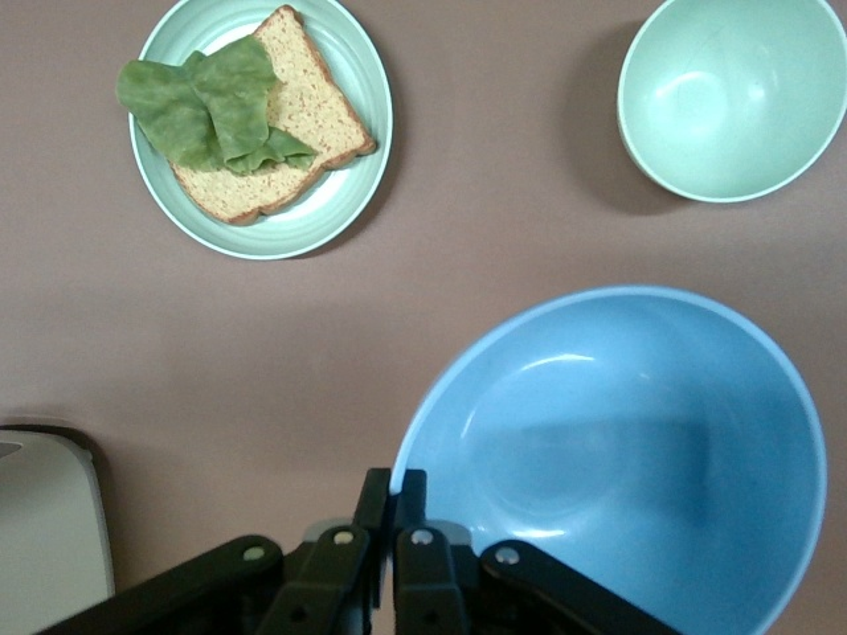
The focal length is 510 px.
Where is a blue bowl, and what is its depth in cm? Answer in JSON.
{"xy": [627, 430], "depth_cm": 18.7}
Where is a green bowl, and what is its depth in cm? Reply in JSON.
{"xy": [733, 85], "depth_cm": 35.0}
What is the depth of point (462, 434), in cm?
18.7
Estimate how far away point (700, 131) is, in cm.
35.9
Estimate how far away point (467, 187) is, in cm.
38.9
